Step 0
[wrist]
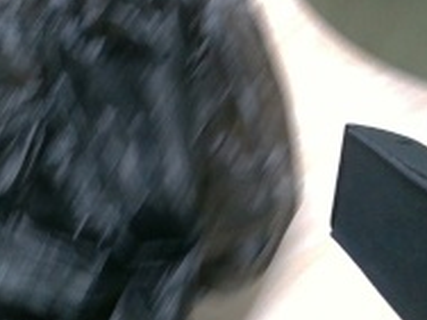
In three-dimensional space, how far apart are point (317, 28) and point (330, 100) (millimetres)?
41 millimetres

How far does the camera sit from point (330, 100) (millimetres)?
210 millimetres

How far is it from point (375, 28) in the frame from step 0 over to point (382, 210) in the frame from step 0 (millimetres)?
146 millimetres

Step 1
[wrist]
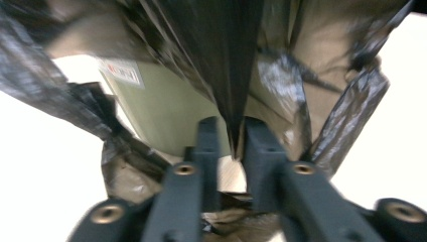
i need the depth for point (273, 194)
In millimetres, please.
76 millimetres

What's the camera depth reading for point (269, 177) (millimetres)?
74 millimetres

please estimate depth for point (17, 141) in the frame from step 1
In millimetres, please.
201 millimetres

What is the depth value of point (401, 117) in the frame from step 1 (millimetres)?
212 millimetres

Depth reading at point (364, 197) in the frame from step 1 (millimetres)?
160 millimetres

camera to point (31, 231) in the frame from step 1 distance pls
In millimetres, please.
149 millimetres

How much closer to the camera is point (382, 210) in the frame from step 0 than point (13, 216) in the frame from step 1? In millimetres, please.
68 millimetres

